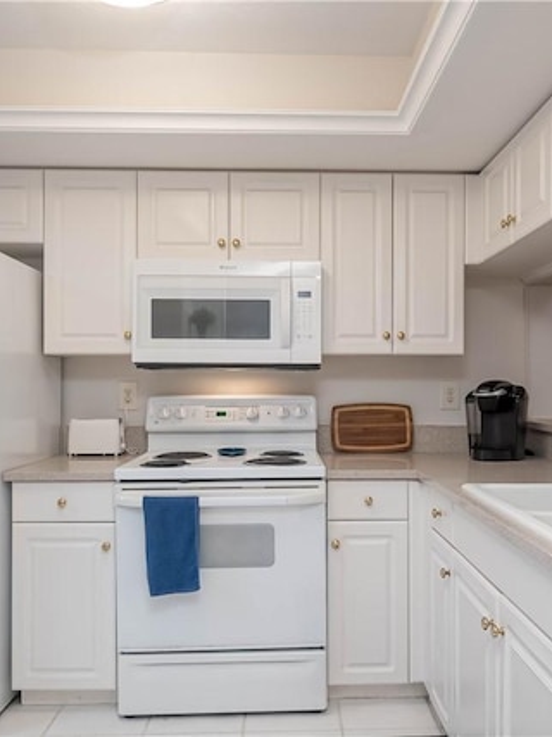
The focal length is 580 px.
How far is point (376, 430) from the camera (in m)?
2.66
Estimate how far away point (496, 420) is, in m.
2.33
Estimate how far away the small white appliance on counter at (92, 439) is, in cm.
245.5
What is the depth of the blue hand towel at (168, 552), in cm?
197.0
